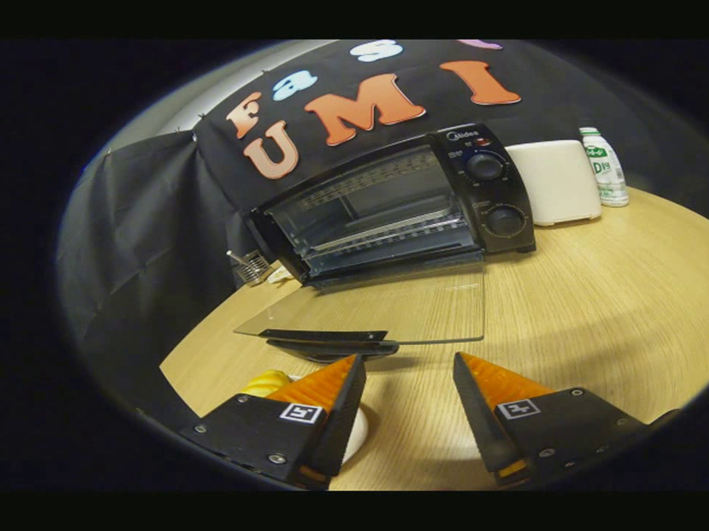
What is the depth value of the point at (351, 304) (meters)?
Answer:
About 0.32 meters
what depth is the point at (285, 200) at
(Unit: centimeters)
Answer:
About 34 centimeters
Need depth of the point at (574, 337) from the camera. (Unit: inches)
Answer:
About 4 inches
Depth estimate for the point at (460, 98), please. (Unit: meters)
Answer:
About 0.47 meters
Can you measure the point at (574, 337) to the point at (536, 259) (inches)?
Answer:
About 5 inches
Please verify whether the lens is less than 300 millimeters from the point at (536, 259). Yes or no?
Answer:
Yes
